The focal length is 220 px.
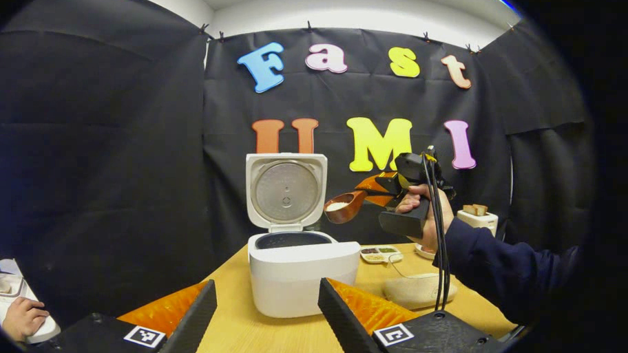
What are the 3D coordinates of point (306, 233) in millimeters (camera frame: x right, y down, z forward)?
(-17, 184, 606)

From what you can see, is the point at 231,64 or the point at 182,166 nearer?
the point at 182,166

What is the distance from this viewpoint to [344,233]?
965 mm

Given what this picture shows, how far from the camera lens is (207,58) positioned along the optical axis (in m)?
0.962

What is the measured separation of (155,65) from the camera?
0.643 metres

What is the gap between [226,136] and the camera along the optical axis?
967 mm

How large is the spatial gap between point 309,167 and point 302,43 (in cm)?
91.1

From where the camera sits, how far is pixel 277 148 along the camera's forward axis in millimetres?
998

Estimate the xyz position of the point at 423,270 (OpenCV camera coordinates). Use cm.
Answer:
(36.0, 32.0, 57.4)

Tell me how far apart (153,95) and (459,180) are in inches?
57.14

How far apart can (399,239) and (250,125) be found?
0.941m

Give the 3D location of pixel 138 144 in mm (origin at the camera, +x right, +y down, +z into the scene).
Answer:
(-636, -149, 611)

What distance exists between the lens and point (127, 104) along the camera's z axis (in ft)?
1.807

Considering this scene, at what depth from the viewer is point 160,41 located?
63.3 cm

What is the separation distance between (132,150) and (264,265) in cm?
68.5

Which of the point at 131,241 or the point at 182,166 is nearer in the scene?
the point at 131,241

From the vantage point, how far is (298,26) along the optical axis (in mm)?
1021

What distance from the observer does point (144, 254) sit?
0.597 metres

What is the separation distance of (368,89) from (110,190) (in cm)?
121.3

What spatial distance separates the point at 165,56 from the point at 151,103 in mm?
296

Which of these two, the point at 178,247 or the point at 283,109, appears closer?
the point at 178,247
